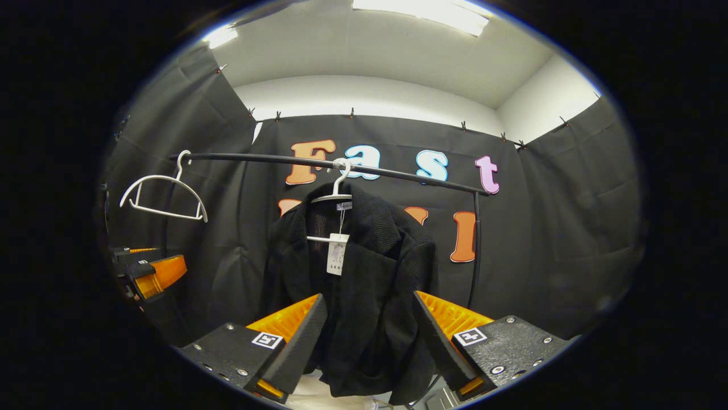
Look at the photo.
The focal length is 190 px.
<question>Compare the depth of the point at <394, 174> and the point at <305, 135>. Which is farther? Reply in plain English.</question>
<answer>As for the point at <394, 174> and the point at <305, 135>, the farther away is the point at <305, 135>.</answer>
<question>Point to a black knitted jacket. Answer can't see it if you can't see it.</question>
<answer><364, 273></answer>
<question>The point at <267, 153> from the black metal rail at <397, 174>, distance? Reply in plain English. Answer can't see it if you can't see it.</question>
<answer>The 3D distance between the point at <267, 153> and the black metal rail at <397, 174> comes to 105.5 centimeters.</answer>
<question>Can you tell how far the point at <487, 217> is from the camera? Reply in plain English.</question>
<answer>From the viewpoint of this photo, the point at <487, 217> is 92.6 centimeters away.</answer>
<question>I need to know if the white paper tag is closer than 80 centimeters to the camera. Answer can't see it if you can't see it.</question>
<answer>yes</answer>
